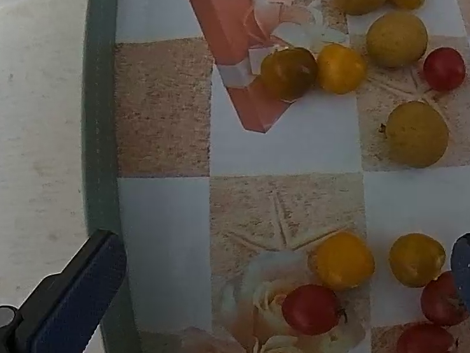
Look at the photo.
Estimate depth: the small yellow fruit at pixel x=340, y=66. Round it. 16 cm or so.
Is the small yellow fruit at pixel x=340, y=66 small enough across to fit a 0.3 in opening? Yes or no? No
